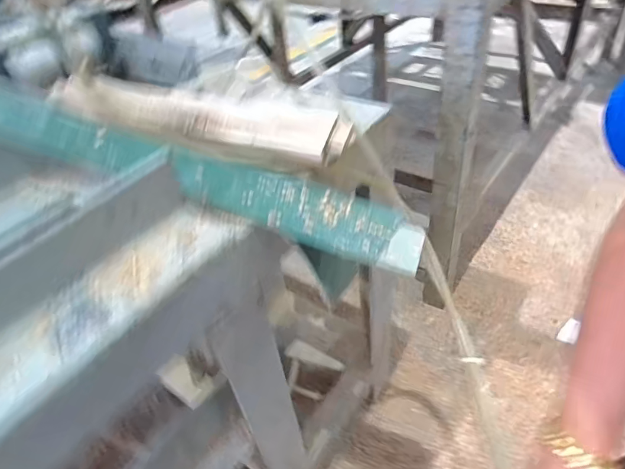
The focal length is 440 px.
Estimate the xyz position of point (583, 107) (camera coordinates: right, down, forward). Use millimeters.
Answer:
(1149, -540, 1865)

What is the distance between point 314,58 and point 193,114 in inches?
66.38

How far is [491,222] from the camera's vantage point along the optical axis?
4.797 feet

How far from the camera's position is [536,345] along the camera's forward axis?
110.0 cm

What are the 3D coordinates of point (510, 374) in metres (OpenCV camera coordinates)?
(0.472, 0.333, 1.047)

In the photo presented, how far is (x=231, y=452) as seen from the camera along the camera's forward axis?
1.964ft

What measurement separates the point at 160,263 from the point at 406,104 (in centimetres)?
182.5

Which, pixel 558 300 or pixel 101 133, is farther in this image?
pixel 558 300

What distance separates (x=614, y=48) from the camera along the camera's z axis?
7.132ft

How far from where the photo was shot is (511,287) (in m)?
1.235

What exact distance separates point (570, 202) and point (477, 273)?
1.618 ft

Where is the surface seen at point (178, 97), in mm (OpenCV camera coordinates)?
(-166, -171, 546)

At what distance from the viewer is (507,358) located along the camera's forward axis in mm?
1076

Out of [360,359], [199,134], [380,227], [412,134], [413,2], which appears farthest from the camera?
[412,134]

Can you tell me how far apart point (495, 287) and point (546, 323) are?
0.157m

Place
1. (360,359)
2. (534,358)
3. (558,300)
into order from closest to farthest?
(360,359)
(534,358)
(558,300)

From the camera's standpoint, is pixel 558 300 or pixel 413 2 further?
pixel 558 300

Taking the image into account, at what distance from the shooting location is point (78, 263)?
39.3 centimetres

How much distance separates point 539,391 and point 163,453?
846mm

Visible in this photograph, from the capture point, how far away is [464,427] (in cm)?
96.4

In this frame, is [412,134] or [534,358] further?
[412,134]

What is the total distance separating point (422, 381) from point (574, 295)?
1.635ft

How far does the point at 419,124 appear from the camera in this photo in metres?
1.928
